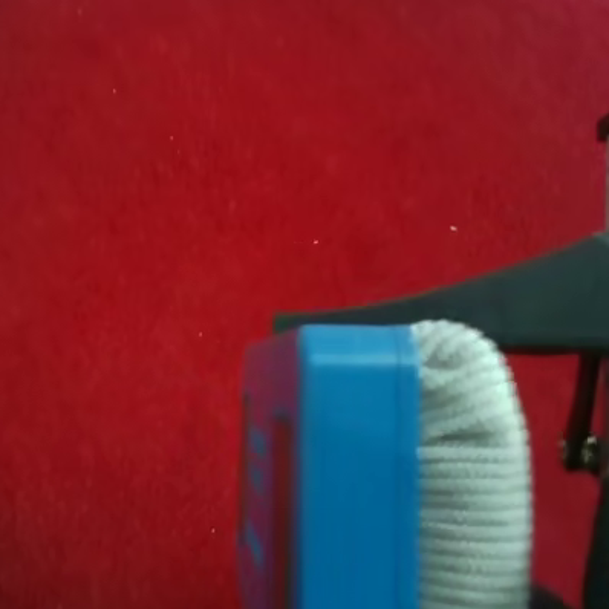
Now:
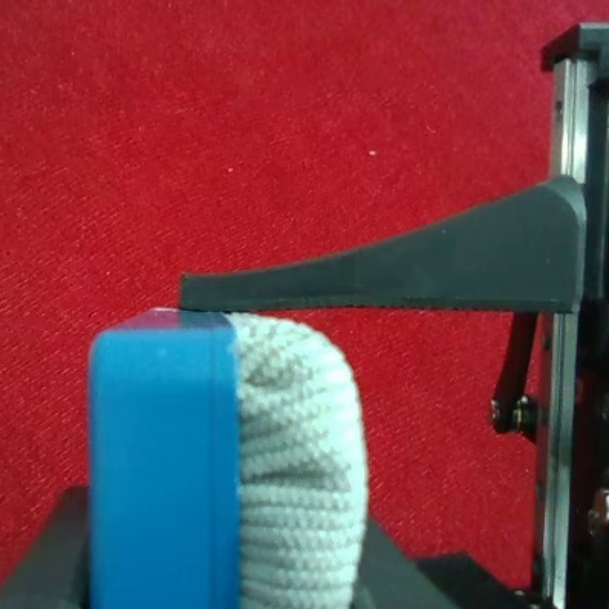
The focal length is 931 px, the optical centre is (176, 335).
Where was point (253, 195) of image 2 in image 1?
[337, 267]
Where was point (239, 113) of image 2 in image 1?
[324, 193]
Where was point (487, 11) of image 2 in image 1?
[565, 99]
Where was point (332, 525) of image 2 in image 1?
moved
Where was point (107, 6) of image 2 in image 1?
[204, 98]
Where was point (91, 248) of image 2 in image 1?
[185, 313]
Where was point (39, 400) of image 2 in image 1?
[135, 450]
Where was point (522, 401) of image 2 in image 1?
[588, 441]
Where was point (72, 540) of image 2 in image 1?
on the gripper
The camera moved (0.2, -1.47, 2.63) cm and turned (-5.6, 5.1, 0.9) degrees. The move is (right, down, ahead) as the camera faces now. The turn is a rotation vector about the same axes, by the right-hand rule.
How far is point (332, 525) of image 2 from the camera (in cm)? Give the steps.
In image 1: it moved, so can't triangulate
Estimated depth: about 8.6 cm
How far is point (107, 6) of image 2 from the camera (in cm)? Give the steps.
In image 1: (204, 98)
Lens distortion: small
Corrected for the turn = (204, 98) rotated by (5.6, -5.1, -0.9) degrees = (116, -2)
Disparity in x = 116 - 107 = 9 px, too small to triangulate
Estimated depth: about 45.0 cm
